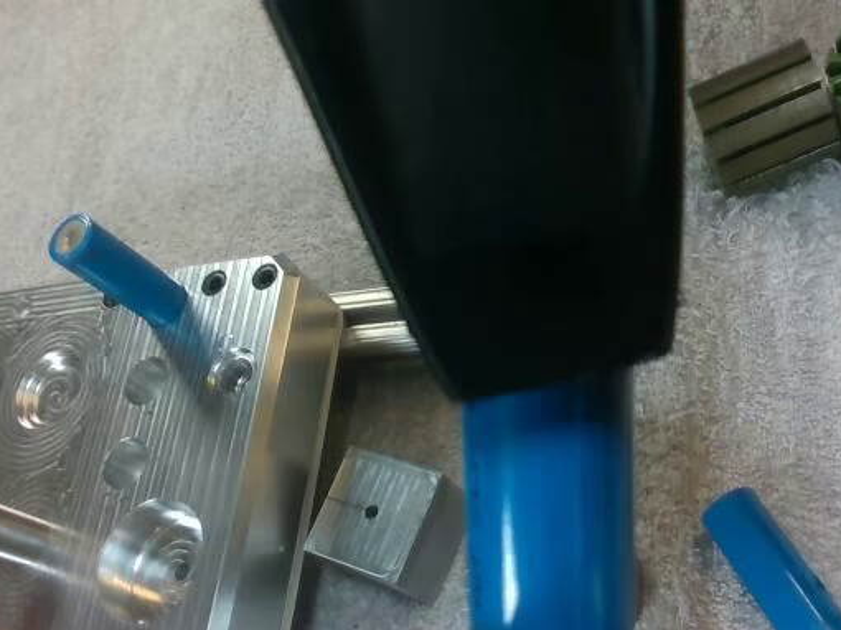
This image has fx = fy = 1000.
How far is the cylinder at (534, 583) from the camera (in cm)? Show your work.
Physical size ~ 1.5 cm
Opposite edges: (468, 585), (633, 581)
Size in pixels = sqrt((633 - 468)**2 + (585 - 581)**2) = 165 px
Distance = focal length * physical size / size in pixels = 1000 * 1.5 / 165 = 9.1 cm
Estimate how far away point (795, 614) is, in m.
0.281
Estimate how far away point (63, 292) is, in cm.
39.1
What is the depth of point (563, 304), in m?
0.083
